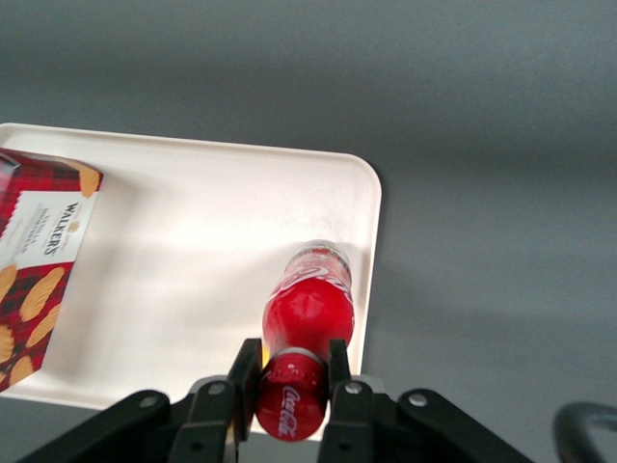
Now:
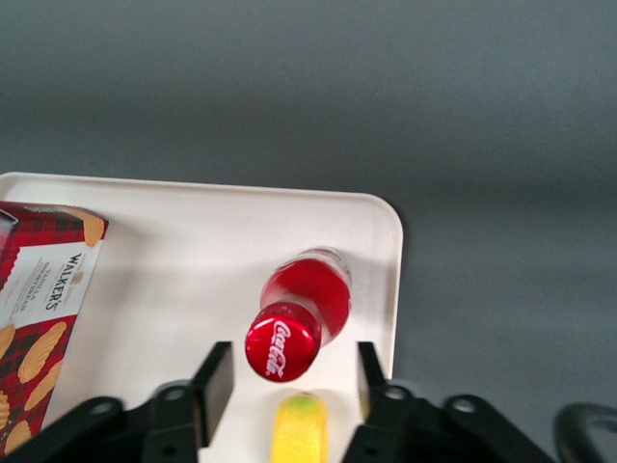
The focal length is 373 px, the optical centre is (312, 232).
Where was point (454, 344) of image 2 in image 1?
[425, 296]
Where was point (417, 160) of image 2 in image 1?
[399, 124]
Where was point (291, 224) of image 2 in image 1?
[278, 181]
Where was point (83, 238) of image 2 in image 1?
[79, 188]
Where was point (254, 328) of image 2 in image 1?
moved
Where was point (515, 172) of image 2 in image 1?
[489, 138]
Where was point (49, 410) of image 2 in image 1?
[49, 349]
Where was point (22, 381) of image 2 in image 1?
[24, 319]
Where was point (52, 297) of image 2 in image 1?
[50, 243]
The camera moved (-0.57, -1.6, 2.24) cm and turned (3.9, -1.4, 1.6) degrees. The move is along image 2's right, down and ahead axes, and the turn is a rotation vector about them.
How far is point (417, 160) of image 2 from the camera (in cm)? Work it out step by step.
Match in image 1: (399, 124)
Lens distortion: small
Corrected for the turn = (399, 124) rotated by (-3.9, 1.4, -1.6) degrees = (404, 148)
Shift in x = 404 - 417 = -13 px
Pixels from centre = 404 - 312 = 92 px
Depth = (focal length · move right - pixels from centre · move ahead) / shift = (373 · (-0.57) - 92 · 2.24) / (-13) = (-212.61 - 206.08) / (-13) = -418.69 / (-13) = 32.2 cm
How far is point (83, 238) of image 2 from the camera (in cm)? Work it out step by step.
Match in image 1: (79, 188)
Lens distortion: small
Corrected for the turn = (79, 188) rotated by (-3.9, 1.4, -1.6) degrees = (92, 220)
Shift in y = 220 - 238 = -18 px
Pixels from centre = 220 - 232 = -12 px
Depth = (focal length · move down - pixels from centre · move ahead) / shift = (373 · (-1.6) - (-12) · 2.24) / (-18) = (-596.8 - (-26.88)) / (-18) = -569.92 / (-18) = 31.7 cm
